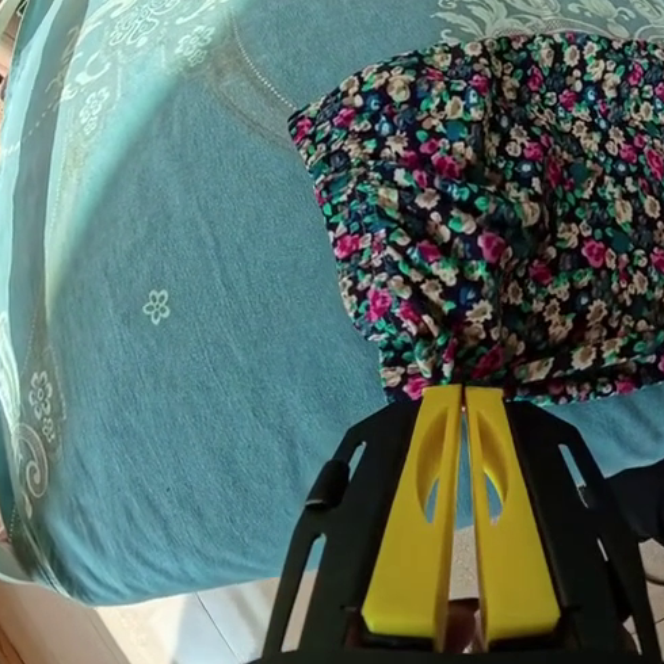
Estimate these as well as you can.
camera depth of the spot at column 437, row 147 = 8.0 inches
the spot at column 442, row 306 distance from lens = 7.4 inches
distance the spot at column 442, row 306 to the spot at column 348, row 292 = 2.0 inches
